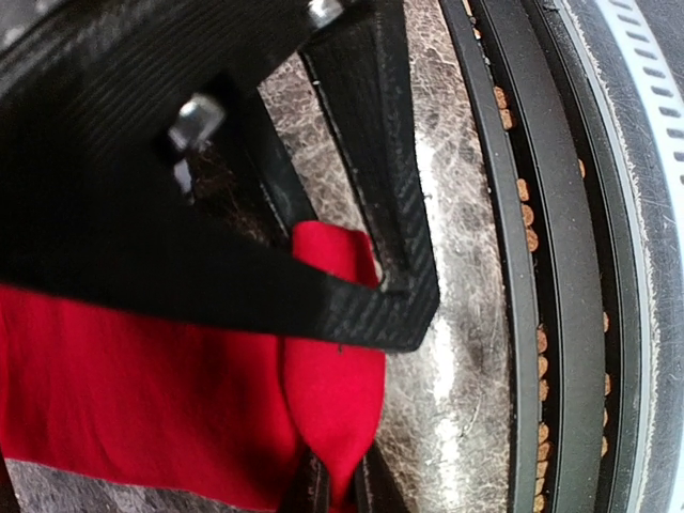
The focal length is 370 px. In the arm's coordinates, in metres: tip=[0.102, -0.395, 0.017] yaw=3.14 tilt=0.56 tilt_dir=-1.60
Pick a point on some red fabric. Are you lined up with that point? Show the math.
Red fabric: at (114, 395)
Spot straight below the gripper: (341, 449)
Offset right in the picture ≈ -0.069 m
Offset up in the picture ≈ 0.011 m
Picture right, in the arm's axes = (cos(yaw), sin(yaw)) = (cos(3.14), sin(3.14)) = (-1.000, 0.002)
Picture up, in the arm's axes = (-sin(yaw), cos(yaw)) = (-0.002, -1.000)
Move = offset right * picture right + offset up * picture up = -0.069 * (-1.000, 0.002) + 0.011 * (-0.002, -1.000) = (0.069, -0.011) m
New position = tip + move = (0.102, -0.395) + (0.069, -0.011) = (0.171, -0.406) m
Length of the move = sqrt(0.069^2 + (-0.011)^2) = 0.070 m
Lined up (within 0.02 m)? 0.070 >= 0.02, so no
